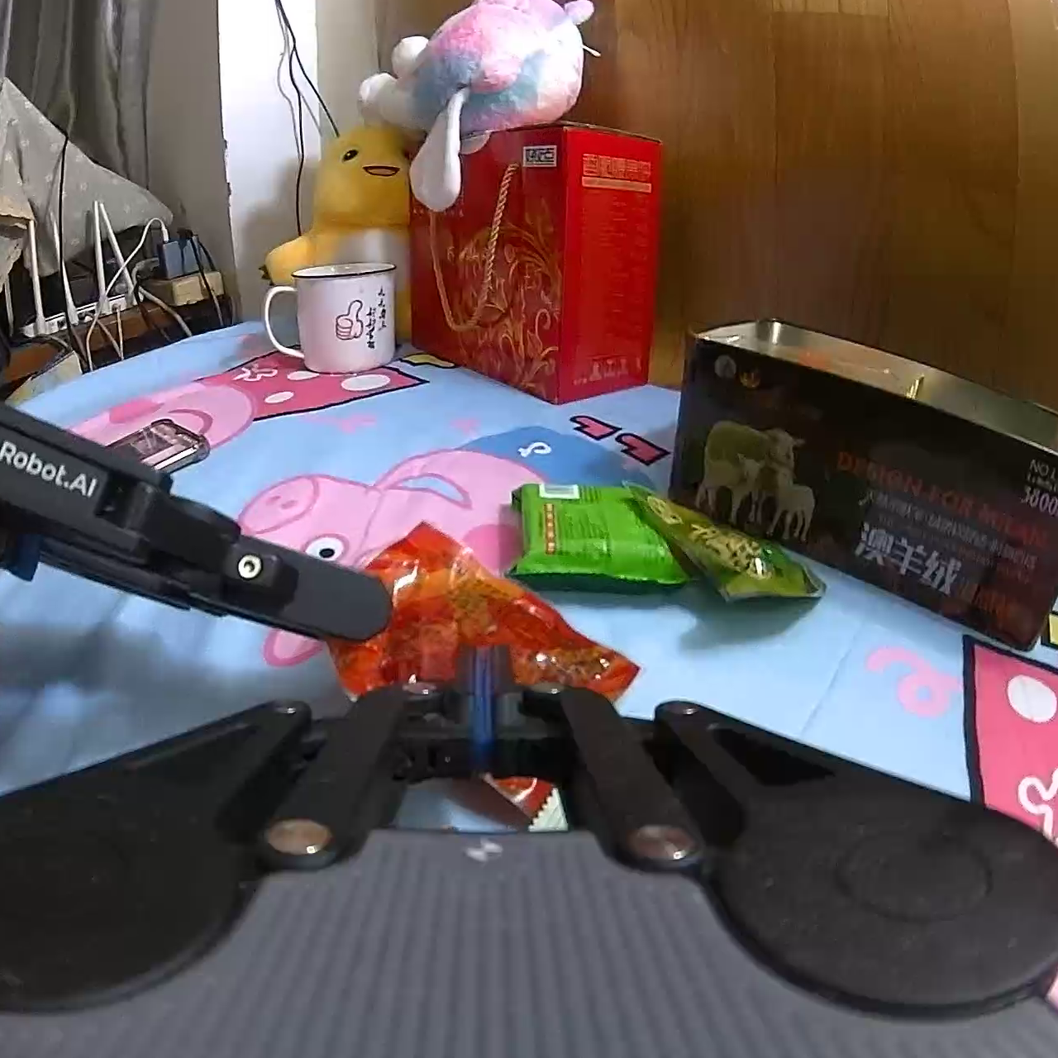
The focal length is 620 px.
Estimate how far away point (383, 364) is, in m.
0.52
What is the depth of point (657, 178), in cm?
39.7
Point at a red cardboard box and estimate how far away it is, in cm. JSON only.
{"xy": [560, 325], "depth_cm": 40.6}
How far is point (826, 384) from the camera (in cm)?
22.4
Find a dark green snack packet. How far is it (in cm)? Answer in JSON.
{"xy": [583, 537], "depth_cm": 23.6}
